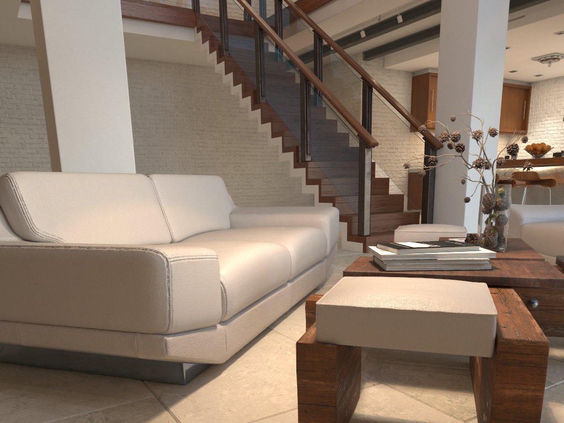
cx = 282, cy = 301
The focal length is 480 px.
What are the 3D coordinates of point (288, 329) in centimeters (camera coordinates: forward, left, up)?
(233, -3, -14)

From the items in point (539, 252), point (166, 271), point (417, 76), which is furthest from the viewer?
point (417, 76)

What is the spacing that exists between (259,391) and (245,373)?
0.18m

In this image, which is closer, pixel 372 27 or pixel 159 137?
pixel 372 27

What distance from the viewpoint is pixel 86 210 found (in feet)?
6.70

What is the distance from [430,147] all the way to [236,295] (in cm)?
399

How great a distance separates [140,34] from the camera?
7079mm

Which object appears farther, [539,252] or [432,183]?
[432,183]

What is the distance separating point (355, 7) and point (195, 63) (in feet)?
12.1

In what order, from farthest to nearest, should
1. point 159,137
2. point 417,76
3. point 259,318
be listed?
1. point 417,76
2. point 159,137
3. point 259,318

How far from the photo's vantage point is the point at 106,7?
113 inches

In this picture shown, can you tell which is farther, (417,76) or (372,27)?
(417,76)

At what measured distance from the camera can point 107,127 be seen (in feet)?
9.81

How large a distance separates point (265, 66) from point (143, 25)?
8.03ft

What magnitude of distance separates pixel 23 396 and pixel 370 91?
17.4ft

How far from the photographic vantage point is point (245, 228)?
9.29ft

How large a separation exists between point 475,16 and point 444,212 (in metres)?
1.82

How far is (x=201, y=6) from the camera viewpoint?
23.6 feet

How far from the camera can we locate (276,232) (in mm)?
2601

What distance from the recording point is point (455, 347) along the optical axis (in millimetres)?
1066

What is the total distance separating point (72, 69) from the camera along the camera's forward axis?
2.83 metres

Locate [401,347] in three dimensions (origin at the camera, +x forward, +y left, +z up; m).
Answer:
(1.11, -0.28, -0.11)

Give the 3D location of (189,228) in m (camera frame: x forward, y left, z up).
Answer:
(2.77, 0.53, 0.42)
